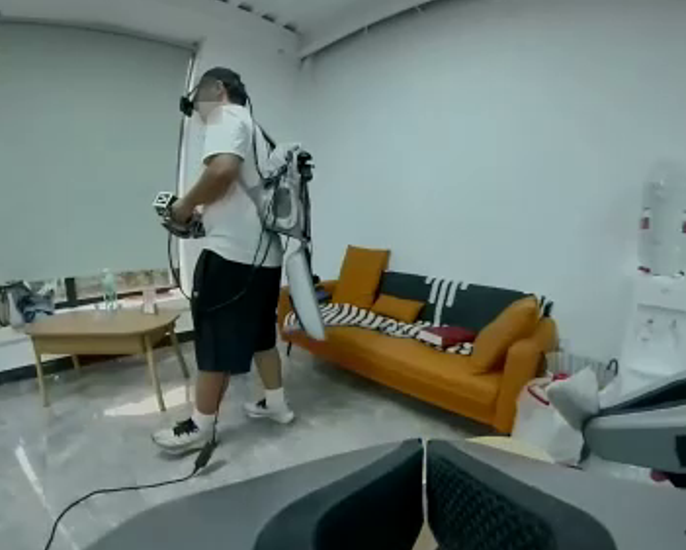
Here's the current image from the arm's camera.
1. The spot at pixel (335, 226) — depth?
Approximately 278.4 cm
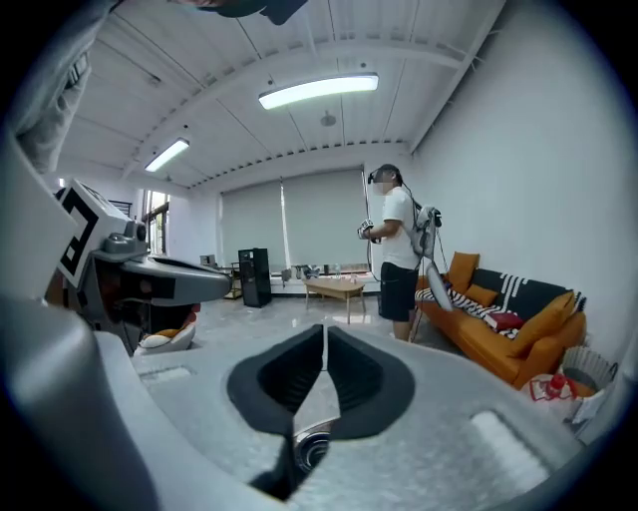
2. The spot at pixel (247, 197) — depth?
Approximately 346.2 cm
